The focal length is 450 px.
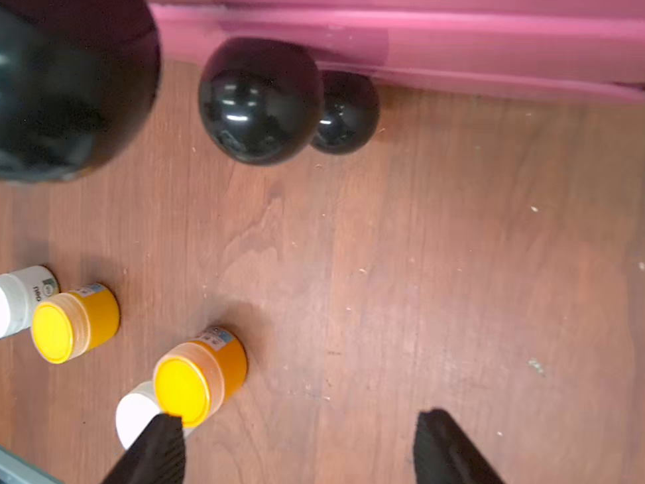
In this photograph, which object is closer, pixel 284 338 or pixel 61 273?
pixel 284 338

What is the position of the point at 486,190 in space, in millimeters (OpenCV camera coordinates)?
(65, -20, 177)

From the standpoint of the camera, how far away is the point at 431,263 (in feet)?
0.629

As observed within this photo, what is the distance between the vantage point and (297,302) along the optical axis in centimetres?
22.0

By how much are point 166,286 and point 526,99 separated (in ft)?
0.655

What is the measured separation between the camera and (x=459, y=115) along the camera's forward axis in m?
0.176

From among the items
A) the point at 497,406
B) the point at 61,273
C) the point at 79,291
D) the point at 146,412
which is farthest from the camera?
the point at 61,273

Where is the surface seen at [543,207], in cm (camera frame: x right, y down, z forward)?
(8.3, -1.3, 17.1)

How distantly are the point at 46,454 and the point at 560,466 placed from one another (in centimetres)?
31.5

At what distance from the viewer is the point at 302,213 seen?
21.1 centimetres

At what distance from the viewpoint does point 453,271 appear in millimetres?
189

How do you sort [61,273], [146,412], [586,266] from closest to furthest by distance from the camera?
[586,266], [146,412], [61,273]

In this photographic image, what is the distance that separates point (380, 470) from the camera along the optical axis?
21.9cm

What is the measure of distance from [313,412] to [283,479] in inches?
1.62

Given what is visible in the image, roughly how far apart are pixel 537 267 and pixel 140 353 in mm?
217

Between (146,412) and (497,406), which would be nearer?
(497,406)

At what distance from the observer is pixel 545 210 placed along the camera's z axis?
17.1cm

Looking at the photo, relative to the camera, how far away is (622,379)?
17.3 centimetres

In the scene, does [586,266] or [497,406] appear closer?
[586,266]

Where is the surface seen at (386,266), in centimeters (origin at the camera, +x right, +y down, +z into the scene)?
(2.8, 0.9, 20.0)

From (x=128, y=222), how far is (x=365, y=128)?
161 millimetres

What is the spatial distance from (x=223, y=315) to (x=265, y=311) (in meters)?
0.026

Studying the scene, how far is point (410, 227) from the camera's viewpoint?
7.58 inches
